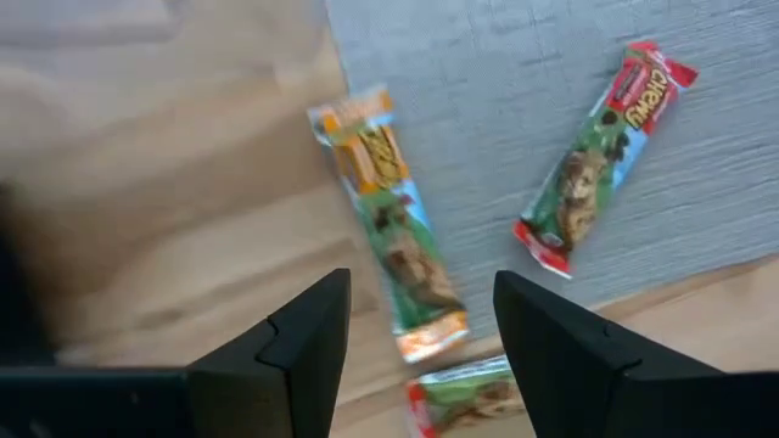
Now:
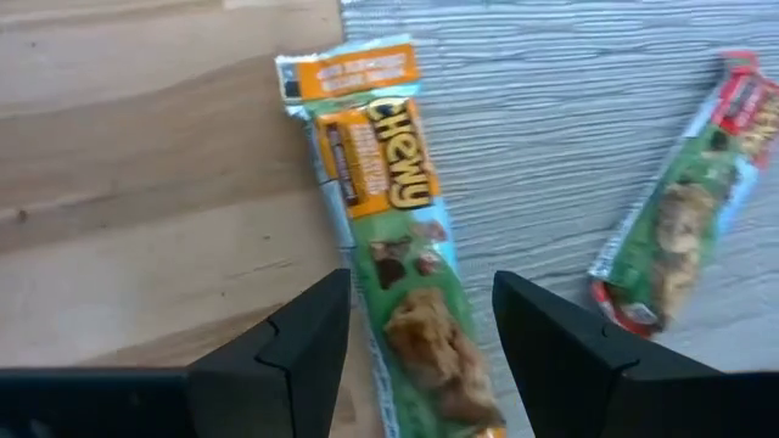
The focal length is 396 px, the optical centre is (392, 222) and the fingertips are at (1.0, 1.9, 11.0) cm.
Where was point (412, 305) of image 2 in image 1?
[396, 241]
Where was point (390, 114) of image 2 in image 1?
[373, 135]
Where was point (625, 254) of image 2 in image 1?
[540, 202]
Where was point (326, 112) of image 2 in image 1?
[338, 138]
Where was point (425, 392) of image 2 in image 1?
[407, 289]
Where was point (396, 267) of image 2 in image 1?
[384, 221]
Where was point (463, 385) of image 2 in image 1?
[429, 284]
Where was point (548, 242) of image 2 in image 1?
[493, 198]
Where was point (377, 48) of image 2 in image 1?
[365, 95]
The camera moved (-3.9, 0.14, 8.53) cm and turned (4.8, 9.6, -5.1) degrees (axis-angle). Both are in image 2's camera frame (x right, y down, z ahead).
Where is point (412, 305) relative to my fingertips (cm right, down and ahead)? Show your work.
In image 1: (396, 241)
Lens distortion: small
Corrected for the turn = (396, 241) rotated by (-4.8, -9.6, 5.1) degrees = (326, 272)
Disparity in x = 326 - 412 = -86 px
Pixels from centre = 326 - 392 = -66 px
Depth = (focal length × move right - pixels from centre × move ahead) / disparity = (396 × (-3.9) - (-66) × 8.53) / (-86) = (-1544.4 - (-562.98)) / (-86) = -981.42 / (-86) = 11.4 cm
Right of the camera = (x - centre x) × depth / focal length = (412 - 392) × 11.4 / 396 = 0.6 cm
Down from the camera = (y - centre y) × depth / focal length = (305 - 222) × 11.4 / 396 = 2.4 cm
From the fingertips = (right, down, depth) - fingertips = (0.6, 2.4, 11.4) - (1.0, 1.9, 11.0) = (-0.4, 0.5, 0.4) cm
Would the fingertips close on that exact spot? yes
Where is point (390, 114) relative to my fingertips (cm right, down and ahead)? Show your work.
In image 1: (373, 135)
Lens distortion: small
Corrected for the turn = (373, 135) rotated by (-4.8, -9.6, 5.1) degrees = (313, 164)
Disparity in x = 313 - 390 = -77 px
Pixels from centre = 313 - 392 = -79 px
Depth = (focal length × move right - pixels from centre × move ahead) / disparity = (396 × (-3.9) - (-79) × 8.53) / (-77) = (-1544.4 - (-673.87)) / (-77) = -870.53 / (-77) = 11.3 cm
Right of the camera = (x - centre x) × depth / focal length = (390 - 392) × 11.3 / 396 = -0.1 cm
Down from the camera = (y - centre y) × depth / focal length = (114 - 222) × 11.3 / 396 = -3.1 cm
From the fingertips = (right, down, depth) - fingertips = (-0.1, -3.1, 11.3) - (1.0, 1.9, 11.0) = (-1.1, -5.0, 0.3) cm
Would the fingertips close on that exact spot? no
